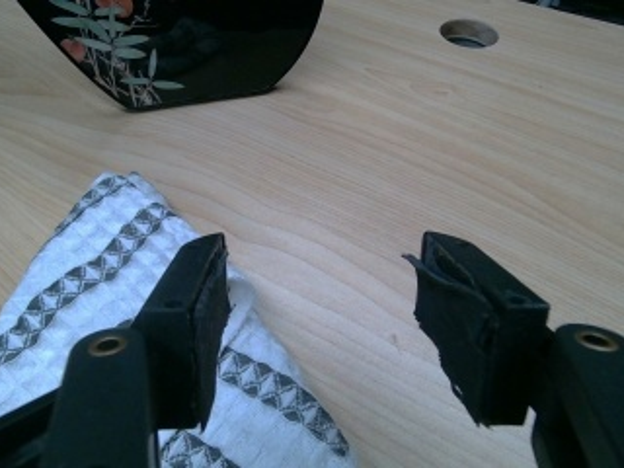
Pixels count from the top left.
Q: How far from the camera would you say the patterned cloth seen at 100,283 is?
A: Close to 18.6cm.
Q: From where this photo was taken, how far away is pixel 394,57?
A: That's 34.8cm.
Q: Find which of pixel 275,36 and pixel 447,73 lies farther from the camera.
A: Pixel 447,73 is the farther one.
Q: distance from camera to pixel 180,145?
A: Roughly 27.7cm.
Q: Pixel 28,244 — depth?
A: Somewhere near 22.4cm.
